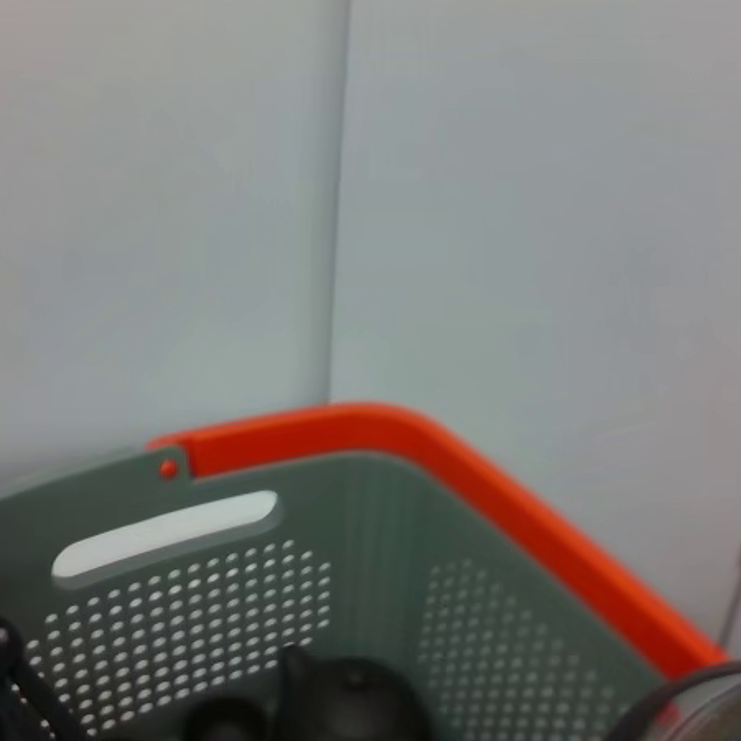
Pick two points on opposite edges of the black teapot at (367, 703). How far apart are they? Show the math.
Real span ≈ 7.1 cm
Endpoints: (280, 703), (419, 703)
Span in pixels = 419 - 280 = 139 px
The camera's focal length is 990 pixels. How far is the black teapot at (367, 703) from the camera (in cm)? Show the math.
Distance = focal length · real span / span in pixels = 990 · 7.1 / 139 = 50.6 cm
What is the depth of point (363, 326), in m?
0.700
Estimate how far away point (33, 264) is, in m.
0.649
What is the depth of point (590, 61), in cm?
44.3
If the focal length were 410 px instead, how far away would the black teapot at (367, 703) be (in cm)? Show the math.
Distance = focal length · real span / span in pixels = 410 · 7.1 / 139 = 20.9 cm
